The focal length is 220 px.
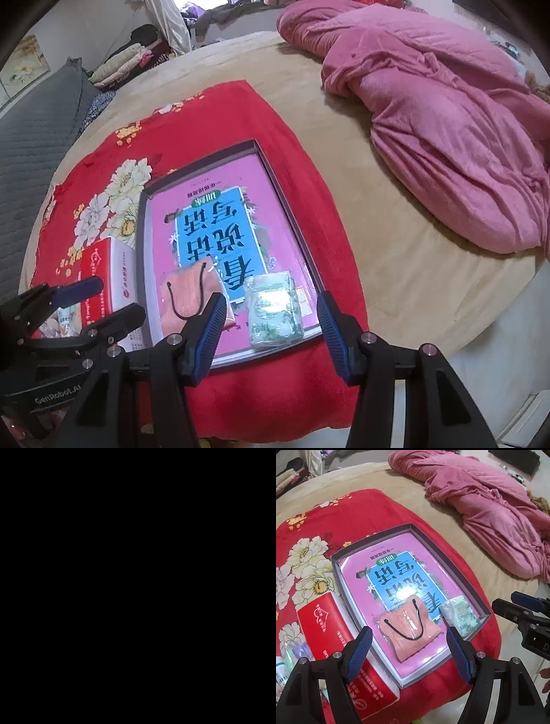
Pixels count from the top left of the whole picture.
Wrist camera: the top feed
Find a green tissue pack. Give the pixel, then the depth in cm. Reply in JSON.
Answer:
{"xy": [275, 304], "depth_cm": 20.4}

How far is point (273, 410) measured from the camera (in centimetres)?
16.8

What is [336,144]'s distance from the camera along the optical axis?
35.8 cm

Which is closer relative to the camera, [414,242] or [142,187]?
[414,242]

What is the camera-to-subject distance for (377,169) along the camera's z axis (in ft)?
1.02

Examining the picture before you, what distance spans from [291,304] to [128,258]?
0.23 meters

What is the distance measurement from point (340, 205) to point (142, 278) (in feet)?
0.98

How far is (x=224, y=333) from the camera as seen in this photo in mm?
220

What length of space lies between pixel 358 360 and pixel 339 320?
0.02 metres

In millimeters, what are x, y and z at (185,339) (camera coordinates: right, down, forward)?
(-38, 47, 75)

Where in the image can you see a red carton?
(103,276)

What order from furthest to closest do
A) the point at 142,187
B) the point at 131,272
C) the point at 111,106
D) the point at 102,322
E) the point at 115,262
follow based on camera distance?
the point at 111,106
the point at 142,187
the point at 131,272
the point at 115,262
the point at 102,322

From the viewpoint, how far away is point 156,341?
21.9cm

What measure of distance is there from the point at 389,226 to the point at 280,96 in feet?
1.39

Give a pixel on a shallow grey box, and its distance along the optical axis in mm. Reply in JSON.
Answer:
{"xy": [293, 220], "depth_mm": 257}

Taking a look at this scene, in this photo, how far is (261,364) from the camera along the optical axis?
19.5cm

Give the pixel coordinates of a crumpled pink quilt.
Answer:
(451,129)

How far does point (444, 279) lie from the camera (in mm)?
213

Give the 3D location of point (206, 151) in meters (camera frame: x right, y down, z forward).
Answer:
(-0.136, -0.146, 0.397)

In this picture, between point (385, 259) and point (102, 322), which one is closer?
point (102, 322)

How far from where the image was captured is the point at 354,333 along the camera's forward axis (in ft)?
0.26
